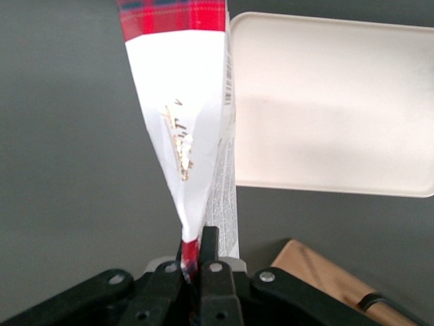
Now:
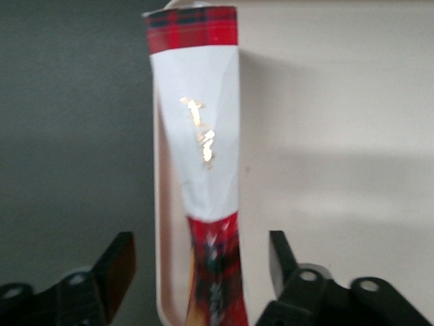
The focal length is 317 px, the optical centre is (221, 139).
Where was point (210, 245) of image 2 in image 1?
moved
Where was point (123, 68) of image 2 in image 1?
hidden
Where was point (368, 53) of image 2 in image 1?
[325, 50]
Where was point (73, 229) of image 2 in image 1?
hidden
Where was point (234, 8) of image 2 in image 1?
moved
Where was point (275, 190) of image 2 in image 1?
[274, 114]
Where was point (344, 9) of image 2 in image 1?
[315, 27]
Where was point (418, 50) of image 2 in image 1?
[349, 50]
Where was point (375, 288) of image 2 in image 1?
on the gripper
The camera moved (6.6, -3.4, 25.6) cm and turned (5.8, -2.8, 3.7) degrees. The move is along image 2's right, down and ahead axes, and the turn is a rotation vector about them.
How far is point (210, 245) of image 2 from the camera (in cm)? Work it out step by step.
Same point in image 1: it moved, so can't triangulate
Depth by eye ≈ 13.2 cm
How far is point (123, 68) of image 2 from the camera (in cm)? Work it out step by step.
Same point in image 1: hidden, so can't triangulate
Depth by eye ≈ 24.3 cm
